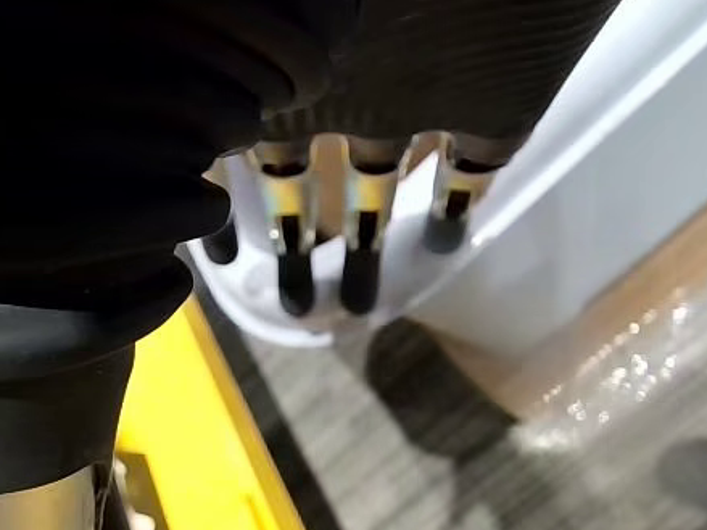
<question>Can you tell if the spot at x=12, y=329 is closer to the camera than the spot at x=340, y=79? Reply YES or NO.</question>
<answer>YES</answer>
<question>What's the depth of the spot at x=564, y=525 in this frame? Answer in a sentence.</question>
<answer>The estimated depth of the spot at x=564, y=525 from the camera is 49.8 cm.</answer>
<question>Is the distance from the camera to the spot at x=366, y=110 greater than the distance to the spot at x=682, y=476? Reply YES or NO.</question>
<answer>NO</answer>
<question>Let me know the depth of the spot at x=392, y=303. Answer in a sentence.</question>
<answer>The range from the camera to the spot at x=392, y=303 is 16.1 cm.</answer>
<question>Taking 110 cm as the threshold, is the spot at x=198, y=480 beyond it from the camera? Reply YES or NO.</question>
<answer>NO</answer>
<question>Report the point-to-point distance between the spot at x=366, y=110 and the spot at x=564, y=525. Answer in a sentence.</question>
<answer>The spot at x=366, y=110 and the spot at x=564, y=525 sit about 55.0 cm from each other.</answer>
